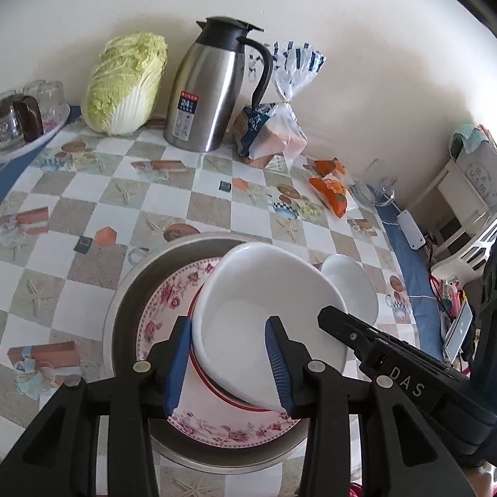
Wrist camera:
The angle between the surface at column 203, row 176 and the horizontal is 0 deg.
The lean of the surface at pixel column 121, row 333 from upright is 76 deg.
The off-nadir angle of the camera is 41 deg.
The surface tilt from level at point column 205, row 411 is 24 deg.
